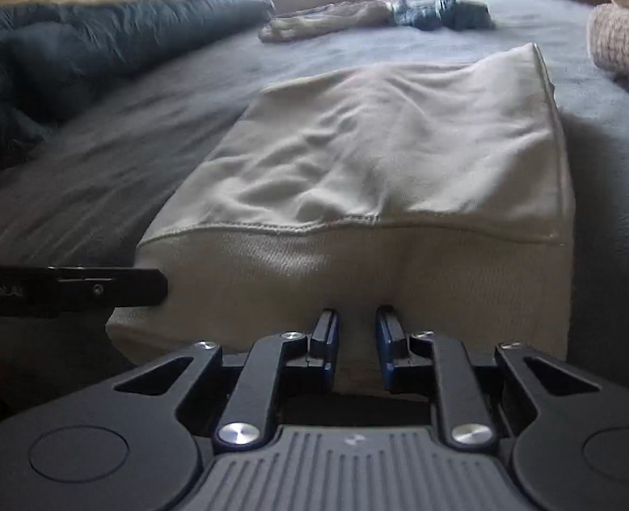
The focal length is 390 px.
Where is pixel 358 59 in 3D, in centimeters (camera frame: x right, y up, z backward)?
(6.1, 29.7, -54.7)

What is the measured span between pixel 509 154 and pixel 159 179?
0.950ft

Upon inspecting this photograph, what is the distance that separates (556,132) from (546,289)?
0.100 meters

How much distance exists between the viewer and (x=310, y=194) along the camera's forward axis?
0.201m

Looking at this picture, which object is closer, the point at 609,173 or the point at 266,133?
the point at 609,173

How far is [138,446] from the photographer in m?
0.055

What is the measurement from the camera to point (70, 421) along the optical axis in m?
0.057

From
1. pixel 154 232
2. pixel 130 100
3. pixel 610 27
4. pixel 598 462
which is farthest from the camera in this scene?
pixel 130 100

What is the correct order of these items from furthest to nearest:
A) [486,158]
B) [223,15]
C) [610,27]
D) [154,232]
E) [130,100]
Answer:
[223,15]
[130,100]
[610,27]
[154,232]
[486,158]

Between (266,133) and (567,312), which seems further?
(266,133)

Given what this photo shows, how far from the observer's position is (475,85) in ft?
0.797

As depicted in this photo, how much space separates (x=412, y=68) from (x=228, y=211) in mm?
198

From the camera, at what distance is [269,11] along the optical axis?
1.521 metres

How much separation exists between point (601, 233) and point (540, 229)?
0.051 metres

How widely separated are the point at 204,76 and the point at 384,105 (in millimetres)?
651

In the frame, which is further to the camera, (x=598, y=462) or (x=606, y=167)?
(x=606, y=167)

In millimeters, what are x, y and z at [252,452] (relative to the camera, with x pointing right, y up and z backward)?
(-11, -32, -58)

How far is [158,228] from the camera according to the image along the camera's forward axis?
8.86 inches

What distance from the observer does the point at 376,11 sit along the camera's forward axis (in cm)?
79.6

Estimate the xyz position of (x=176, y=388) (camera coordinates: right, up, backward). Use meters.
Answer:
(-0.028, -0.027, -0.073)

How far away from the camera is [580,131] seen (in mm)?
232

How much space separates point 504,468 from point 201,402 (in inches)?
2.32

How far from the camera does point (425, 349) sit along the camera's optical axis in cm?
9.6
